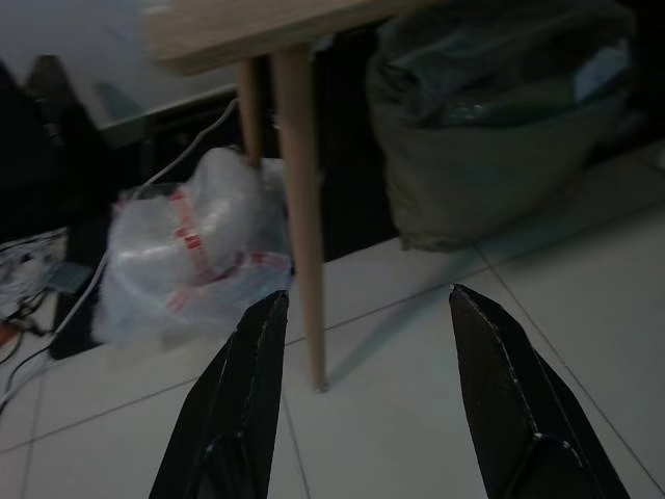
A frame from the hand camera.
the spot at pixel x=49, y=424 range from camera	874mm
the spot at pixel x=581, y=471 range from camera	62mm
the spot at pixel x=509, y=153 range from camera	810mm
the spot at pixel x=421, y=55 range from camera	824mm
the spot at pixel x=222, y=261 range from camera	927mm
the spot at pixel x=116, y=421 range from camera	853mm
